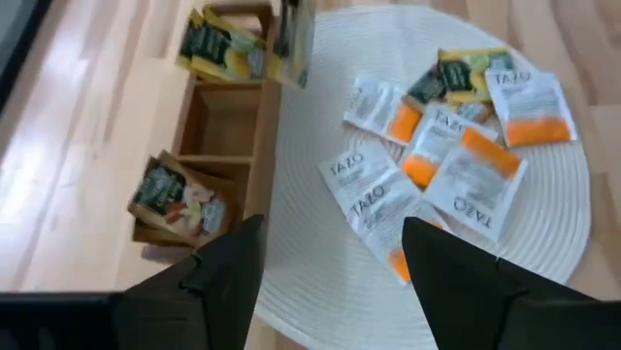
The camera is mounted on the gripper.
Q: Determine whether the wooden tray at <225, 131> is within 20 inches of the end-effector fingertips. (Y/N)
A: Y
